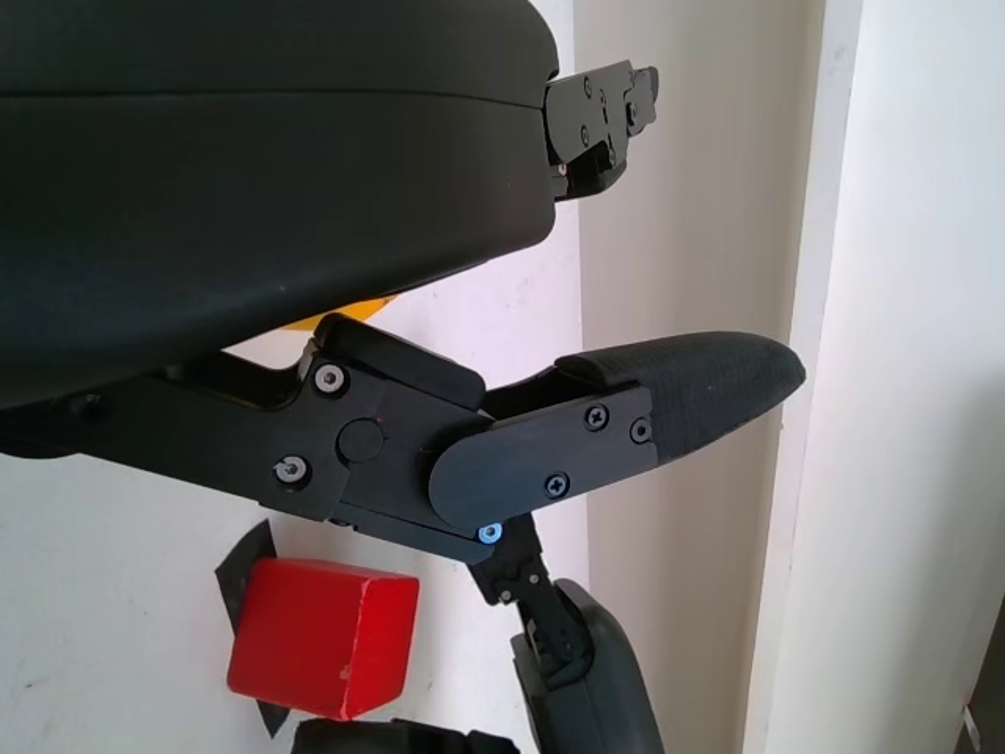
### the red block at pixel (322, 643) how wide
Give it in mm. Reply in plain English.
The physical width of the red block at pixel (322, 643) comes out to 63 millimetres.

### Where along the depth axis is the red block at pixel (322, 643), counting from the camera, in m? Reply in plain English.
The distance between the lens and the red block at pixel (322, 643) is 0.207 metres.

